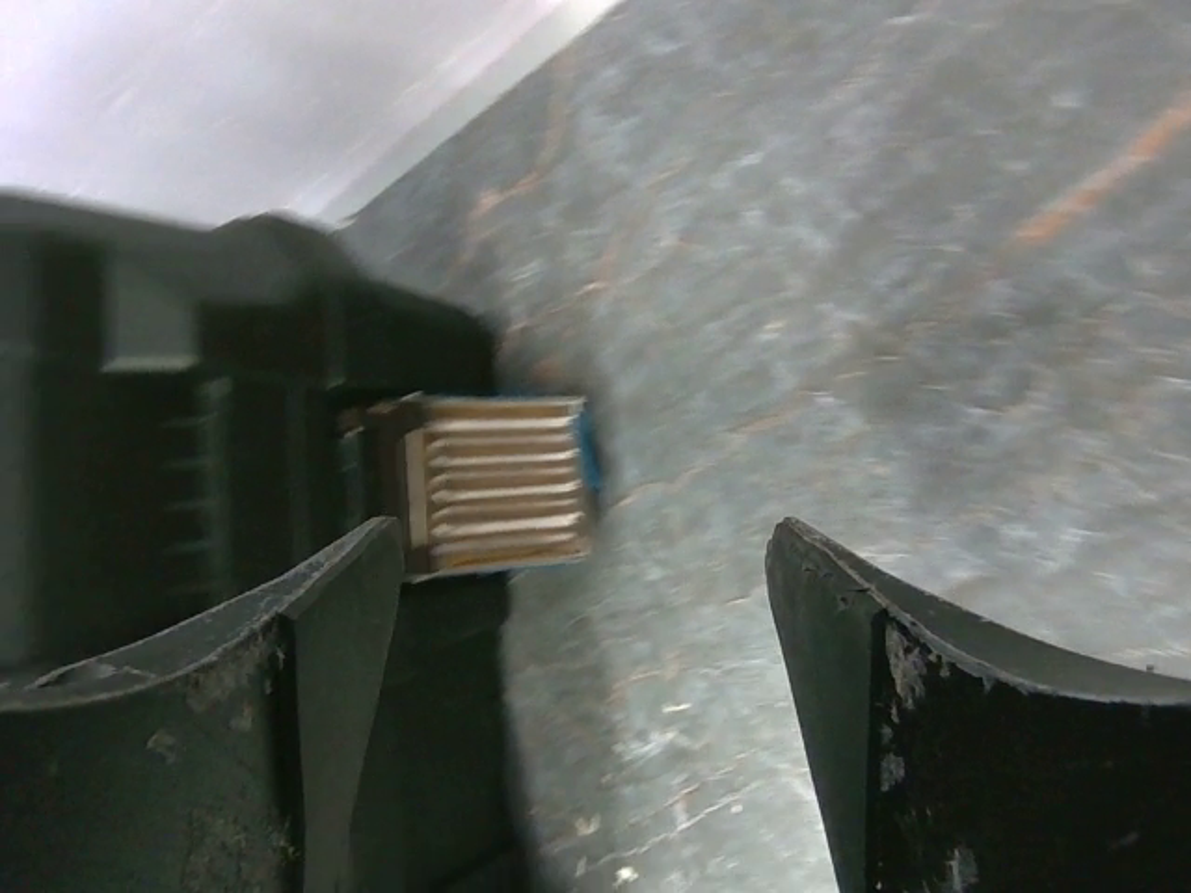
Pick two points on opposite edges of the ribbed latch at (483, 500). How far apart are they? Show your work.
Real size ~ 6.6 cm
Edges: (477, 396), (488, 571)
Size in the image = sqrt((488 - 477)**2 + (571 - 396)**2) = 175 px
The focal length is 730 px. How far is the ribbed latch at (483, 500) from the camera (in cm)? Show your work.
Distance = focal length * real size / size in the image = 730 * 6.6 / 175 = 27.5 cm
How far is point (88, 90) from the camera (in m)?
0.331
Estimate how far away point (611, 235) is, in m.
0.310
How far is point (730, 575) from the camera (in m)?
0.275
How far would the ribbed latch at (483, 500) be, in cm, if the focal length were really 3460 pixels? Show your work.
Distance = focal length * real size / size in the image = 3460 * 6.6 / 175 = 130.5 cm
